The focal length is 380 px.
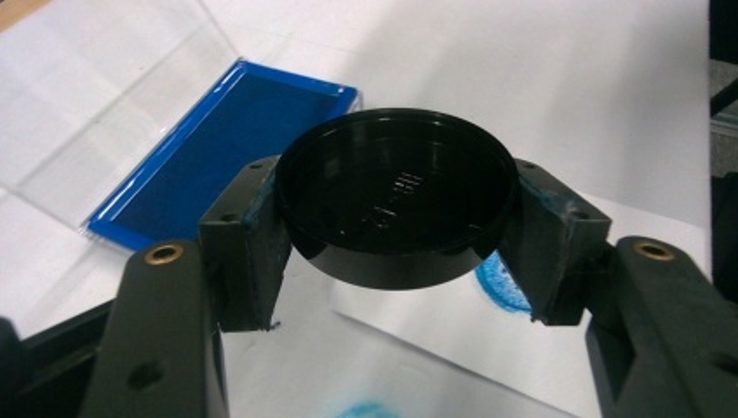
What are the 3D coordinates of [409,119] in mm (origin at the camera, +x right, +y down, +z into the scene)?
(10, -22, 92)

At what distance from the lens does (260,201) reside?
7.4 cm

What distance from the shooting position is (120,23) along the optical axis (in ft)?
0.989

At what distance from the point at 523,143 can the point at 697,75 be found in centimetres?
13.0

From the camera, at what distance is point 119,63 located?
27.3 cm

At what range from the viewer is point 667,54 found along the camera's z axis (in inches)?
9.73

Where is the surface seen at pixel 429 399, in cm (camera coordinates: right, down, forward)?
(2.3, 7.4, 14.6)

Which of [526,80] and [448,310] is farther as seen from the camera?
[526,80]

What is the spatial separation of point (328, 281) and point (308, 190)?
92 millimetres

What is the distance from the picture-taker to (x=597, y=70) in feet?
0.795

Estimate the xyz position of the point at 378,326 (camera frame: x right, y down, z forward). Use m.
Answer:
(0.004, 0.050, 0.160)

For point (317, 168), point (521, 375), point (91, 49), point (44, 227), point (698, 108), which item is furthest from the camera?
point (91, 49)

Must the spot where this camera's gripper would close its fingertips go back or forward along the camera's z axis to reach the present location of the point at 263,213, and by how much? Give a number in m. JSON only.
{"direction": "back", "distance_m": 0.033}

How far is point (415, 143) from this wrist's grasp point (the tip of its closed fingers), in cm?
1.9

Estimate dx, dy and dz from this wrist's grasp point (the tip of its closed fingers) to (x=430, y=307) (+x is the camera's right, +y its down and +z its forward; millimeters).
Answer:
(22, 47, 57)

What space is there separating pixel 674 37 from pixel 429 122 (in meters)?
0.273

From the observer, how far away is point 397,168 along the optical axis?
0.096 meters

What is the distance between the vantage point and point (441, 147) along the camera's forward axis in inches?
3.63

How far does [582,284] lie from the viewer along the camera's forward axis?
0.207 feet

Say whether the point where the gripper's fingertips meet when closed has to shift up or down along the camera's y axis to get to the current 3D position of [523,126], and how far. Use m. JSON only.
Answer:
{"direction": "up", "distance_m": 0.044}

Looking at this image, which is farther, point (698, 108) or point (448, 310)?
point (698, 108)

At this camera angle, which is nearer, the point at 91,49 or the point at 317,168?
the point at 317,168

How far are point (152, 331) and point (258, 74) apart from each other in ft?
0.700

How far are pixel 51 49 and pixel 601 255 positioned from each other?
38.3 centimetres

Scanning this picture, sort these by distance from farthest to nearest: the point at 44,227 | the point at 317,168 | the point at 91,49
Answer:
the point at 91,49, the point at 44,227, the point at 317,168

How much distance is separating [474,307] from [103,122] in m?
0.249

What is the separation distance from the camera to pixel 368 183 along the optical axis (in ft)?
0.311
